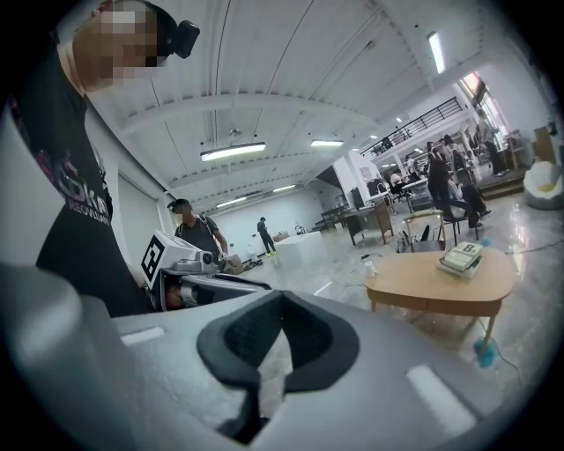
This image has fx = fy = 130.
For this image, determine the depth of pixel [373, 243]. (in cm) Its depth is about 243.4 cm.
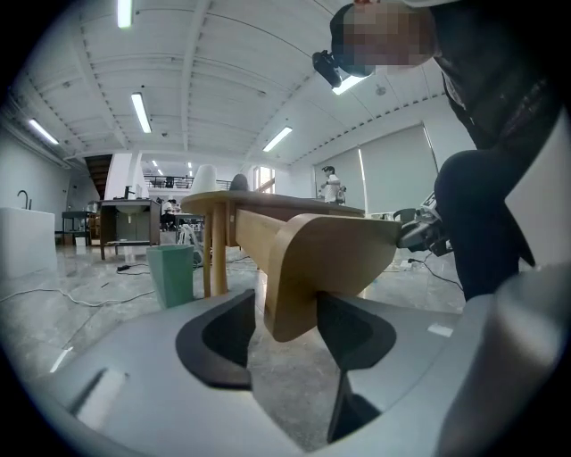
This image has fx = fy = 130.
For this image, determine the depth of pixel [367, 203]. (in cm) Its depth is about 316.0 cm.
